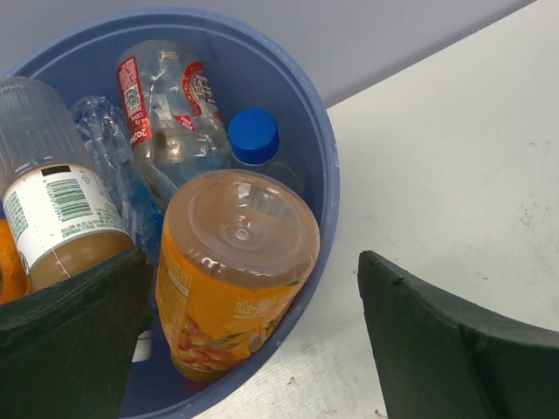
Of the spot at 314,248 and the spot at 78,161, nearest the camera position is the spot at 314,248.
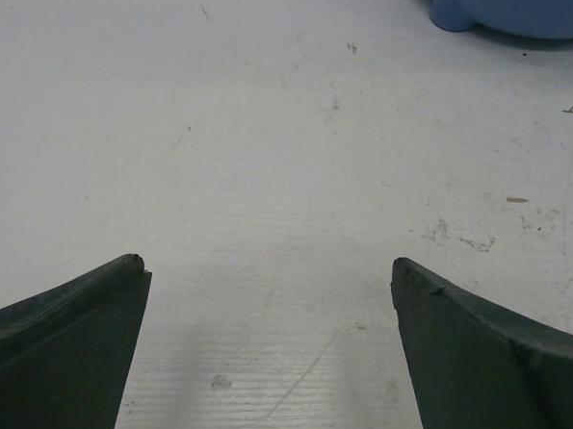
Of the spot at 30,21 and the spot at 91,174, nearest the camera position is the spot at 91,174.
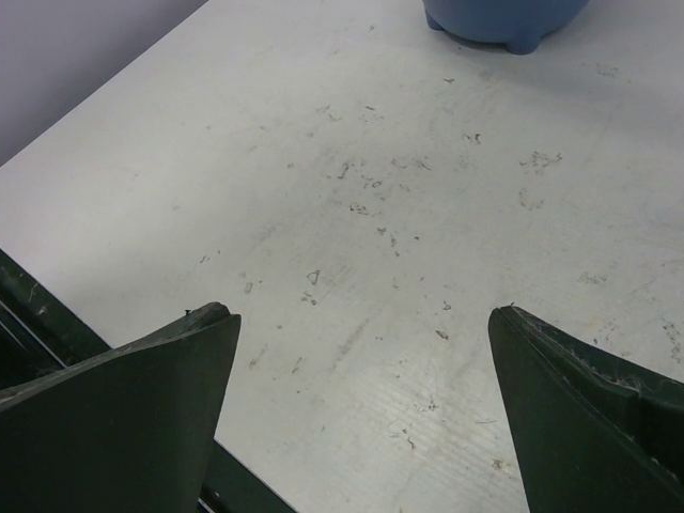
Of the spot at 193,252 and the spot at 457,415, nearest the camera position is the spot at 457,415.
